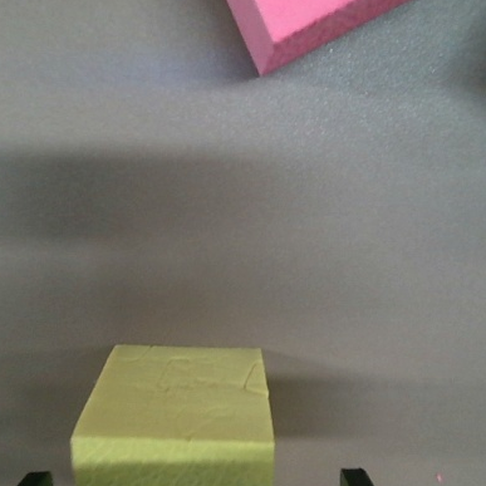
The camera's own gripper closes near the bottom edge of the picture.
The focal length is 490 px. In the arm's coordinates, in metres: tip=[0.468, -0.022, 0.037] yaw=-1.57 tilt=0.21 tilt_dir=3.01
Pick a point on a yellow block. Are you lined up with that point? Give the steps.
Yellow block: pixel (172, 441)
Where the gripper would land: (198, 476)
Gap right in the image ≈ -0.005 m
Gap up in the image ≈ 0.026 m
Image right, in the arm's axes = (cos(yaw), sin(yaw)) = (cos(-1.57), sin(-1.57)) = (0.001, -1.000)
Image up, in the arm's axes = (-sin(yaw), cos(yaw)) = (1.000, 0.001)
Move = gap right * image right + gap up * image up = -0.005 * (0.001, -1.000) + 0.026 * (1.000, 0.001) = (0.026, 0.005) m
New position = tip + move = (0.468, -0.022) + (0.026, 0.005) = (0.494, -0.017) m
Length of the move = sqrt(0.026^2 + 0.005^2) = 0.026 m
Lined up (within 0.02 m)? 0.026 >= 0.02, so no
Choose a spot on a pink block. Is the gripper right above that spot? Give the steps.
Pink block: pixel (281, 28)
Where the gripper would land: (198, 476)
Gap right in the image ≈ 0.024 m
Gap up in the image ≈ 0.132 m
Image right, in the arm's axes = (cos(yaw), sin(yaw)) = (cos(-1.57), sin(-1.57)) = (0.001, -1.000)
Image up, in the arm's axes = (-sin(yaw), cos(yaw)) = (1.000, 0.001)
Move = gap right * image right + gap up * image up = 0.024 * (0.001, -1.000) + 0.132 * (1.000, 0.001) = (0.132, -0.024) m
New position = tip + move = (0.468, -0.022) + (0.132, -0.024) = (0.600, -0.046) m
Length of the move = sqrt(0.132^2 + (-0.024)^2) = 0.134 m
Lined up (within 0.02 m)? 0.134 >= 0.02, so no
